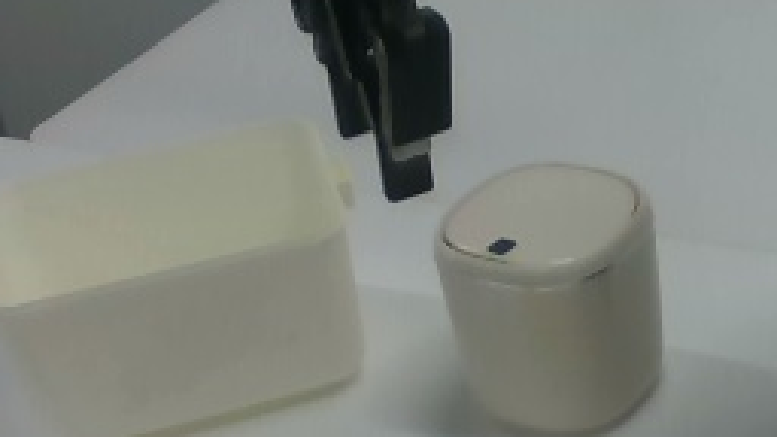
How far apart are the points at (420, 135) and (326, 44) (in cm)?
8.2
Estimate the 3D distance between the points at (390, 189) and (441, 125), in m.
0.05
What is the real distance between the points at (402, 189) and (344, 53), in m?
0.07
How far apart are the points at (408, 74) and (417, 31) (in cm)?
1.8
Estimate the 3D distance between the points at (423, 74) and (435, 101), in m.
0.02
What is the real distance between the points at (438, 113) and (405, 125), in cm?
1.6
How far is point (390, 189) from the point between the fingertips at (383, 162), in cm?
3.6
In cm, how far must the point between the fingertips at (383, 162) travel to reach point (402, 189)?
4.2
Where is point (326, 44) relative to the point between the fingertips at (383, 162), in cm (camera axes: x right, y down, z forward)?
-2.3, -5.0, -2.0
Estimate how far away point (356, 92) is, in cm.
82.9
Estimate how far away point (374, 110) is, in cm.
76.1
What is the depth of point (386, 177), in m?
0.79
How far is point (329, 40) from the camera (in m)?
0.80
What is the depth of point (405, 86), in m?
0.73
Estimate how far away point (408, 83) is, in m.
0.73
